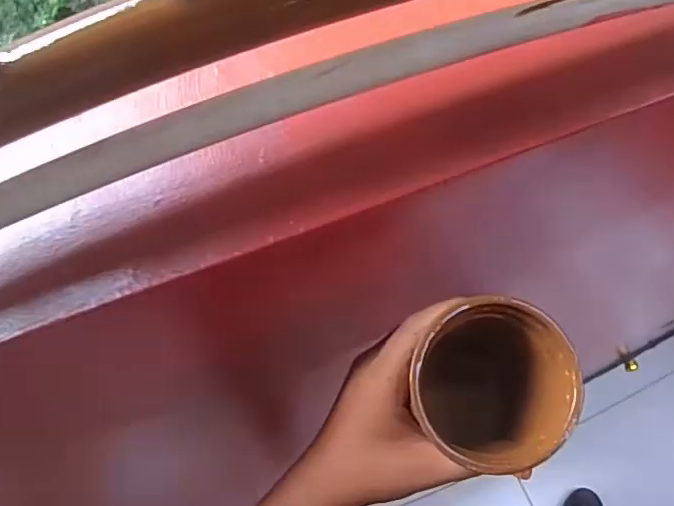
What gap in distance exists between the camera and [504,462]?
10.94 inches

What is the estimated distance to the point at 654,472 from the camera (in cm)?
130.7

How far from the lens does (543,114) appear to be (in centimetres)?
30.8

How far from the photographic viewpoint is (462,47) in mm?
293

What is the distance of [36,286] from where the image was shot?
0.983 ft

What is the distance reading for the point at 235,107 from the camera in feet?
0.94

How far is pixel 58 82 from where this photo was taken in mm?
256

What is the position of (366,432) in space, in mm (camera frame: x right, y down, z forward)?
(13, 96, 323)

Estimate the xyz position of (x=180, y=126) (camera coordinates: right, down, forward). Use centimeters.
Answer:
(-7.7, -5.9, 28.7)

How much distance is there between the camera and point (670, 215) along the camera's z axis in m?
1.48

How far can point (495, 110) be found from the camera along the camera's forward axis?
31.1cm
